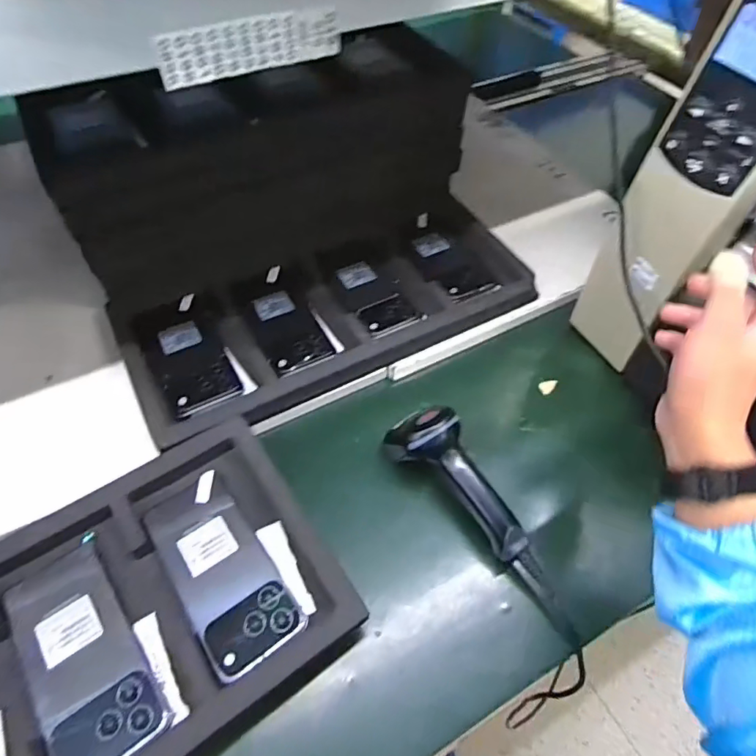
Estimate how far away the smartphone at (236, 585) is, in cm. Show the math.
Opposite edges: (175, 494), (268, 656)
True size across the line of sight ≈ 15.5 cm
Size in the image = sqrt((268 - 175)^2 + (656 - 494)^2) = 187 px
Focal length ≈ 510 px
Distance from the camera = focal length * true size / size in the image = 510 * 15.5 / 187 = 42.3 cm
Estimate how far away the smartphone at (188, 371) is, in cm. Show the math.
Opposite edges: (162, 308), (209, 406)
True size across the line of sight ≈ 12.0 cm
Size in the image = sqrt((209 - 162)^2 + (406 - 308)^2) = 109 px
Distance from the camera = focal length * true size / size in the image = 510 * 12.0 / 109 = 56.1 cm
